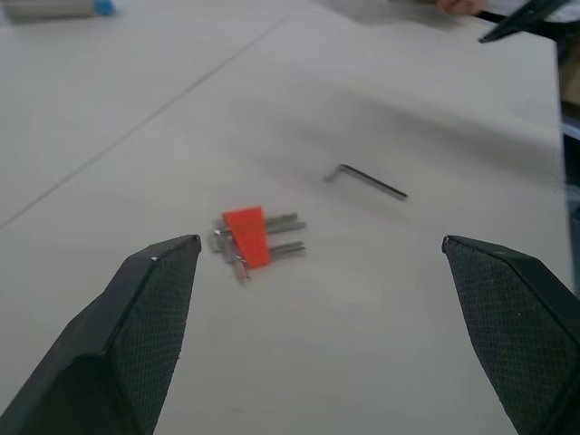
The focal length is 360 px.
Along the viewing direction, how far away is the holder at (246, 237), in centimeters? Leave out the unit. 24.7
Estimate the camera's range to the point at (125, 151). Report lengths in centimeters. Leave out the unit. 29.8
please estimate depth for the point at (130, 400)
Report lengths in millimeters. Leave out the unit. 61
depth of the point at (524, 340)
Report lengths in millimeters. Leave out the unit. 68
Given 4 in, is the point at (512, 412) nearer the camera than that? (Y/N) Y
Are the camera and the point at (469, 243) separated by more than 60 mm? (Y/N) Y
